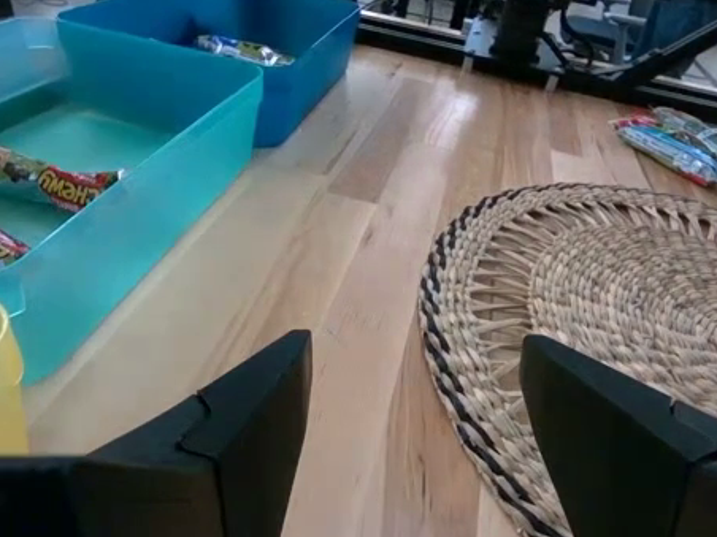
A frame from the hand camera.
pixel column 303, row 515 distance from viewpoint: 190mm.
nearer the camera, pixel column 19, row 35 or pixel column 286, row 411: Pixel column 286, row 411.
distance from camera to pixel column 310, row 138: 442mm.
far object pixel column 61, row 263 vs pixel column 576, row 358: Pixel column 61, row 263.
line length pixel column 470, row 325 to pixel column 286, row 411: 202mm.
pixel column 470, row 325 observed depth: 274mm.
